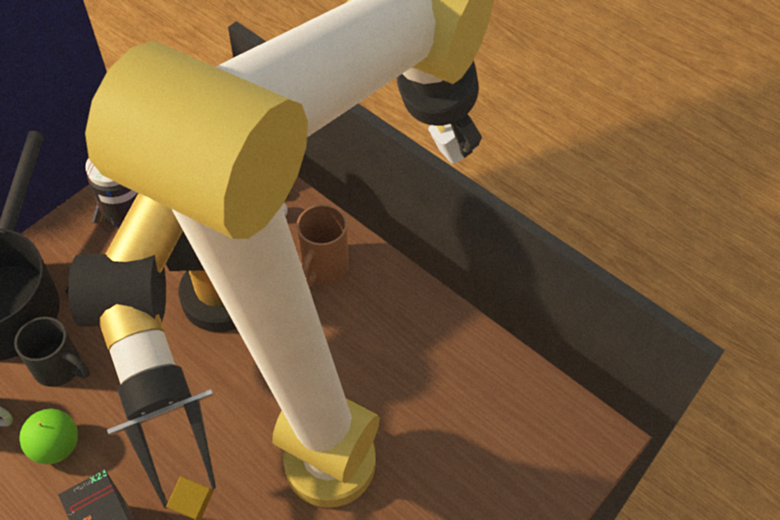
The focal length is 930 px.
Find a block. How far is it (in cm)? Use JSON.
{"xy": [190, 498], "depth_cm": 108.4}
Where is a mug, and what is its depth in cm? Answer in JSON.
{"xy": [43, 344], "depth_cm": 133.0}
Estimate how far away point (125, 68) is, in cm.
55.2
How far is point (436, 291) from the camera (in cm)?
140.9
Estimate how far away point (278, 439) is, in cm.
113.9
